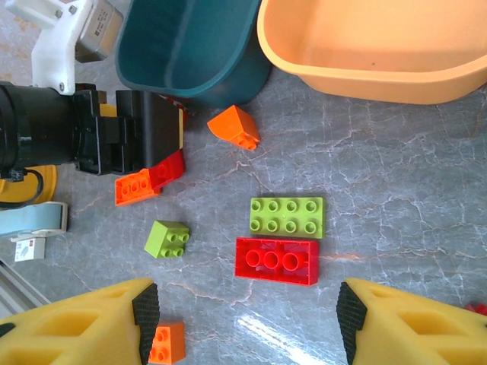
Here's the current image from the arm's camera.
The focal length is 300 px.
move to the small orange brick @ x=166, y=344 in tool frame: Left by 7.4 centimeters, down by 18.2 centimeters, forward by 10.9 centimeters
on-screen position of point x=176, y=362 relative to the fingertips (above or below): Below
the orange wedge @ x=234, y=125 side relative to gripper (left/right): Left
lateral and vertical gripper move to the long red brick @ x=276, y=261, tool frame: Right by 2.3 centimeters, down by 8.6 centimeters
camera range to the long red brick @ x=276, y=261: 23.2 centimeters
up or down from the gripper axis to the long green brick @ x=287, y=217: Down
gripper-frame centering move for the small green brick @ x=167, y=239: Left by 7.4 centimeters, down by 9.9 centimeters
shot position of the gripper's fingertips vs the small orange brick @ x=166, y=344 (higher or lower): Higher
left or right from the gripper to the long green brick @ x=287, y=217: Right
